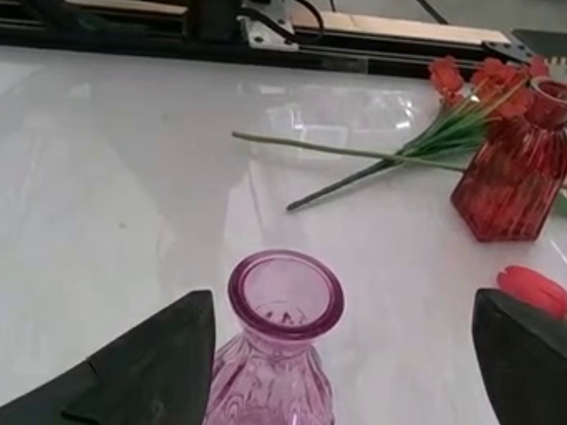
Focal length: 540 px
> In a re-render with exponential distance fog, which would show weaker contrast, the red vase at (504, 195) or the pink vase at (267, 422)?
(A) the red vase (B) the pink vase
A
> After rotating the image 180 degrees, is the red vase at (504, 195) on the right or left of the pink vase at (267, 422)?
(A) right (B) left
B
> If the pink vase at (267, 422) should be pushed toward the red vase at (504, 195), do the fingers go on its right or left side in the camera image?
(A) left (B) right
A
